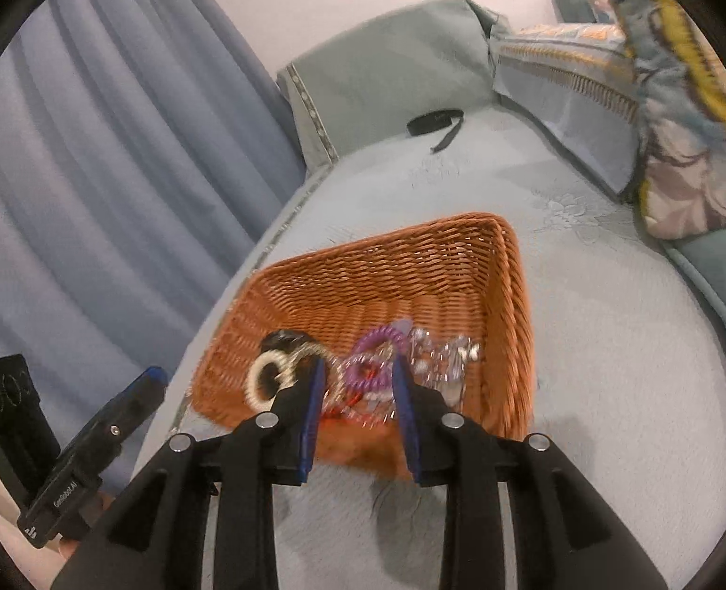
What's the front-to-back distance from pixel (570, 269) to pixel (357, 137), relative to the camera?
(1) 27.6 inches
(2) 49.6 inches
(1) 27.6 inches
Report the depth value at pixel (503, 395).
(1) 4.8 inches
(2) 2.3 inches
(1) 4.8 inches
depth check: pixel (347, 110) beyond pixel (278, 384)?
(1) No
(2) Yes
(2) Yes
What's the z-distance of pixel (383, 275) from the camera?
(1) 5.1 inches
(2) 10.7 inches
(2) 10.7 inches
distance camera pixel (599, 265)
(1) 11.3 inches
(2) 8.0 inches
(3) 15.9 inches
(2) 8.0 inches
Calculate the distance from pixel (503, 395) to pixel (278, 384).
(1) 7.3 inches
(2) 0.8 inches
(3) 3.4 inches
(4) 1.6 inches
(1) 7.3 inches
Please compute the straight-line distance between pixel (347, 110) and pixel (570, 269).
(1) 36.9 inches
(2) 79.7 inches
(1) 36.9 inches
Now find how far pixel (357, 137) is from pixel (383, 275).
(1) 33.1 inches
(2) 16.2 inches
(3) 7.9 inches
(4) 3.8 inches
(1) 33.1 inches
